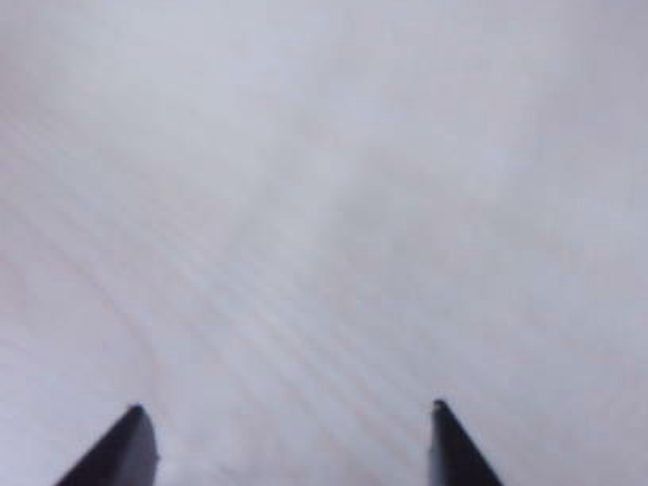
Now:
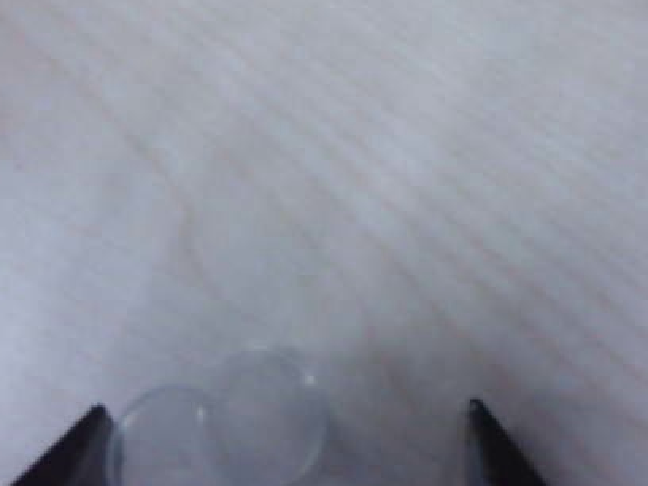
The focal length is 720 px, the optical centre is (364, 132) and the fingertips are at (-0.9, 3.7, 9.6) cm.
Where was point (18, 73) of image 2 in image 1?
[40, 263]
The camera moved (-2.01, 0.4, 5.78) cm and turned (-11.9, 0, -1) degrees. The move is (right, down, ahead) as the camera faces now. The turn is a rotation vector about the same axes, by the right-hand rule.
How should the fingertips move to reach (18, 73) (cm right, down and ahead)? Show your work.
In image 1: (40, 263)
Lens distortion: small
Corrected for the turn = (40, 263) rotated by (11.9, 0, 1) degrees = (44, 106)
Disparity in y = 106 - 73 = 33 px
Pixels from centre = 106 - 132 = -26 px
Depth = (focal length · move down - pixels from centre · move ahead) / disparity = (720 · 0.4 - (-26) · 5.78) / 33 = (288 - (-150.28)) / 33 = 438.28 / 33 = 13.3 cm
Right of the camera = (x - centre x) · depth / focal length = (18 - 364) · 13.3 / 720 = -6.4 cm
Down from the camera = (y - centre y) · depth / focal length = (73 - 132) · 13.3 / 720 = -1.1 cm
From the fingertips = (right, down, depth) - fingertips = (-6.4, -1.1, 13.3) - (-0.9, 3.7, 9.6) = (-5.5, -4.8, 3.7) cm
Between the fingers? no
